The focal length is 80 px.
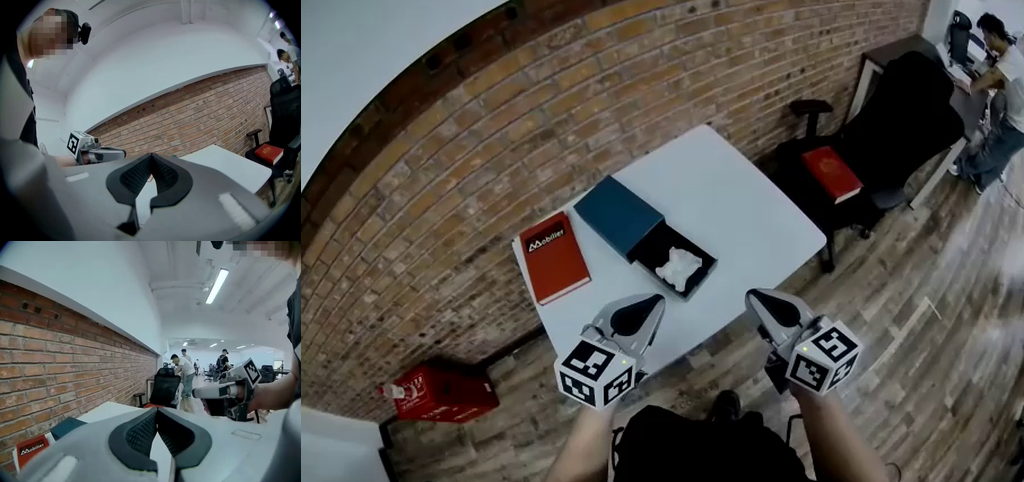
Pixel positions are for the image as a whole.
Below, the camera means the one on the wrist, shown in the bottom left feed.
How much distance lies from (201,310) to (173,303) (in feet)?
4.111

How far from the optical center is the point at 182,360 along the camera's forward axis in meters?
2.482

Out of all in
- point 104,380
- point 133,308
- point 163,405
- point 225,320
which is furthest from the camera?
point 225,320

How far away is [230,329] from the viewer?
8.084 feet

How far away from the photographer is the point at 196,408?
6.096 feet

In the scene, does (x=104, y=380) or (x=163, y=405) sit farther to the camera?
(x=163, y=405)

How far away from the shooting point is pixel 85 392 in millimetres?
505

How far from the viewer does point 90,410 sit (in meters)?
0.519

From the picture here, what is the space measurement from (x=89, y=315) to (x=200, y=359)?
5539 mm

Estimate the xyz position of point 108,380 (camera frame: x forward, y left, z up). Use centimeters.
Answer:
(76.3, 40.5, -17.7)

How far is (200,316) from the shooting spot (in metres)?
2.745

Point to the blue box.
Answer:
(67, 426)

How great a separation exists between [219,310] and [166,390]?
3.744 metres

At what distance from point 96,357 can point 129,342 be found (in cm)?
59.3

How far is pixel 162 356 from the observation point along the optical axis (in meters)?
3.253

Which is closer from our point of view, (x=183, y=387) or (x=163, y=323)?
(x=183, y=387)

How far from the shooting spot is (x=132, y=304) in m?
0.899

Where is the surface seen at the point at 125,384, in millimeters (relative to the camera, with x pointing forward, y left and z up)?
(1057, 327, -293)
